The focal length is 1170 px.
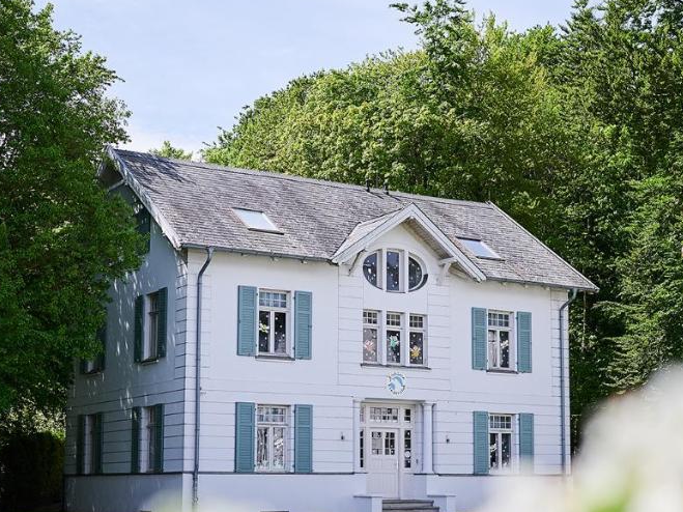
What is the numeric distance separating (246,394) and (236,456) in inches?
54.4

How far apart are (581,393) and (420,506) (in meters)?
10.9

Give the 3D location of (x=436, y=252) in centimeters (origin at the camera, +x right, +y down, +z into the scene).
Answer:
(232, -9, 2840)

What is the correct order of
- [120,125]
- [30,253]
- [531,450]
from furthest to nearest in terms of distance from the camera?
[120,125]
[531,450]
[30,253]

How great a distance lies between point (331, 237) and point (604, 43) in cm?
939

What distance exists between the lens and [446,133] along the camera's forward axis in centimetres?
3695

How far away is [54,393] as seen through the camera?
104ft

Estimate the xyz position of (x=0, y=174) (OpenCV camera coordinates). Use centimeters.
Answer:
(-740, -176, 2549)

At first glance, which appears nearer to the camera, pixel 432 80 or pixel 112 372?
pixel 112 372

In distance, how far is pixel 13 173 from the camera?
25.5m

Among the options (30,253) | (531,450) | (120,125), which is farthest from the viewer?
(120,125)

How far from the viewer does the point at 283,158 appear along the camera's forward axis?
1606 inches

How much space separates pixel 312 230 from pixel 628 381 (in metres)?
10.6

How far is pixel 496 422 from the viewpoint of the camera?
29093 millimetres

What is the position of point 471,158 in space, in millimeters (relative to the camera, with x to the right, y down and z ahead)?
(4158, -3140, 37583)

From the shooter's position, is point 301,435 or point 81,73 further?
point 81,73

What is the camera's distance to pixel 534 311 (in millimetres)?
29865

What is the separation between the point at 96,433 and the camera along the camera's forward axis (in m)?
30.0

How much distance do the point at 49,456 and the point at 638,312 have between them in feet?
56.2

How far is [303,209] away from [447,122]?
9.88m

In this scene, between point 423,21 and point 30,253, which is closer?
point 30,253

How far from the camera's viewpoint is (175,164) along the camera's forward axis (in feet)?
93.9

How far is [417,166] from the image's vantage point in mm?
37182
